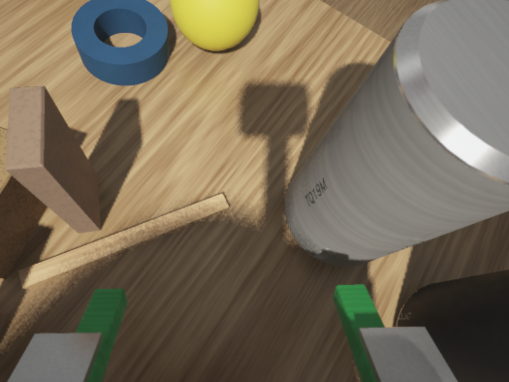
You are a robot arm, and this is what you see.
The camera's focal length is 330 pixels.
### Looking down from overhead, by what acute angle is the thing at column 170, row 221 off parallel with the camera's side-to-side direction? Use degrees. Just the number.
26

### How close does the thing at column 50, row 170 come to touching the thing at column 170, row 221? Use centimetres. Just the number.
0.6

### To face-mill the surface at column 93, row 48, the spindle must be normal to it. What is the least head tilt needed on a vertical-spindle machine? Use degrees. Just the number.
0

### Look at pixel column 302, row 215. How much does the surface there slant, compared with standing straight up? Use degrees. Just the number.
0

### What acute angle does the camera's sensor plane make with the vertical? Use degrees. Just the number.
65

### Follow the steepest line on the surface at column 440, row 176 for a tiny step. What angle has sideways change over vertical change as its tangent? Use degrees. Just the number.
0

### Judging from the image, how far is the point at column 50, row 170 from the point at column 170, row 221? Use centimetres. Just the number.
7.7

